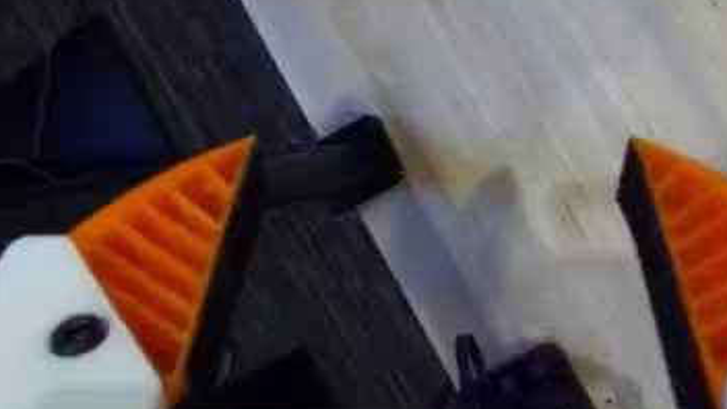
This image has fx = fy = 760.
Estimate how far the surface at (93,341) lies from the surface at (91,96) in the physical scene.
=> Approx. 1.515m
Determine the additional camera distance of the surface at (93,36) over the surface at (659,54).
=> Approx. 1.130m
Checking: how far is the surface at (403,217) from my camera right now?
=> Approx. 0.458m
